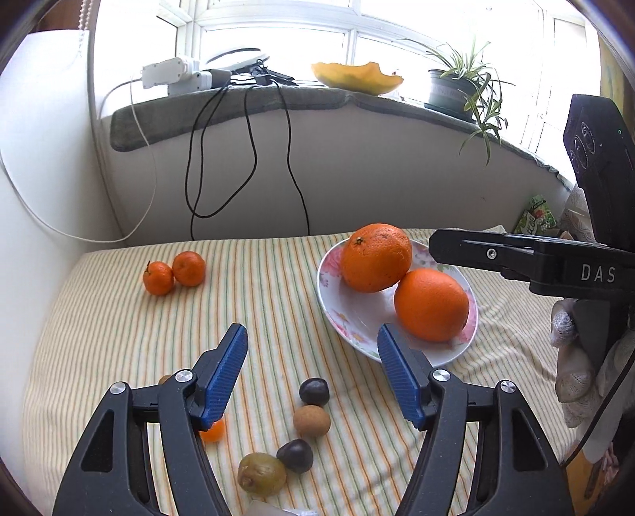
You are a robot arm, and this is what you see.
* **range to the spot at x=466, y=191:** 51.4 centimeters
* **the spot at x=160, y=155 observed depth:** 32.9 centimeters
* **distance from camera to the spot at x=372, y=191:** 47.5 centimeters
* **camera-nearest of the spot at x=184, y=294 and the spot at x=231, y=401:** The spot at x=231, y=401
